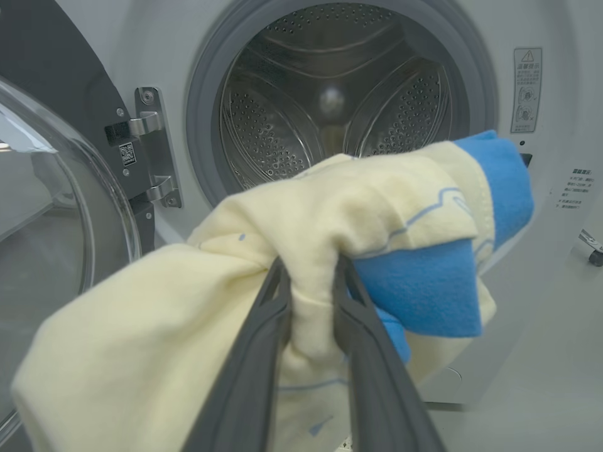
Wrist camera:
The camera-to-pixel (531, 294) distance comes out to 16 inches.
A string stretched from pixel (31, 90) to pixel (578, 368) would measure 38 inches.
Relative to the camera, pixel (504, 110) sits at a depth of 12 inches.
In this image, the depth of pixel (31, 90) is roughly 8 inches.
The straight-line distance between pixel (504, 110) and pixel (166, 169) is 15 inches.
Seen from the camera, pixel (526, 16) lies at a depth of 10 inches.
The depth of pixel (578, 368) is 24 inches.
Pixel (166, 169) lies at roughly 14 inches from the camera.
